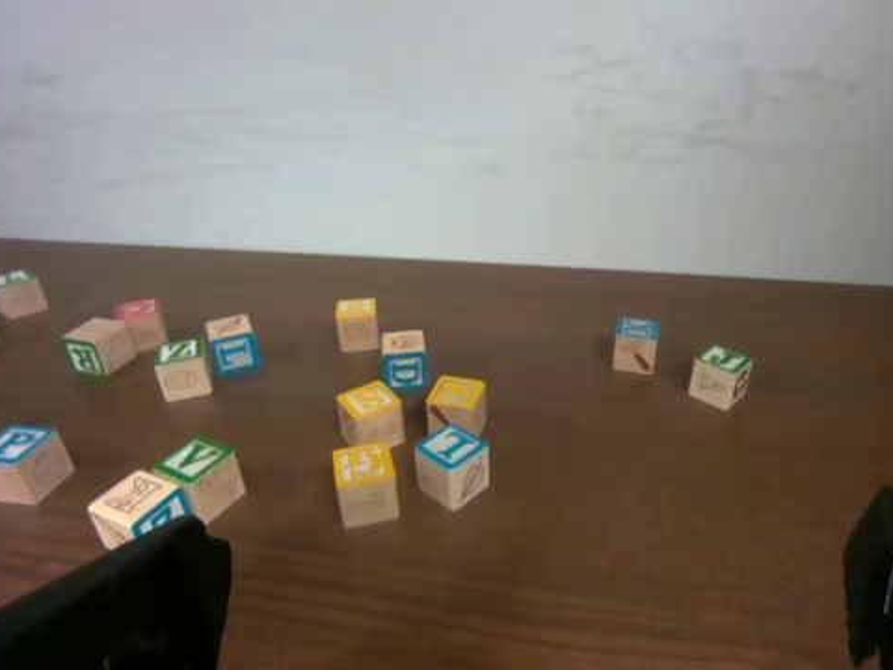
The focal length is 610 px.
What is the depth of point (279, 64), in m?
0.561
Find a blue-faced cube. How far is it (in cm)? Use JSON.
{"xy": [227, 332], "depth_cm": 44.0}
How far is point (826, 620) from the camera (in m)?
0.276
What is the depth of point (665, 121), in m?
0.550
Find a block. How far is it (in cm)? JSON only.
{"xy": [21, 464], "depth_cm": 32.2}
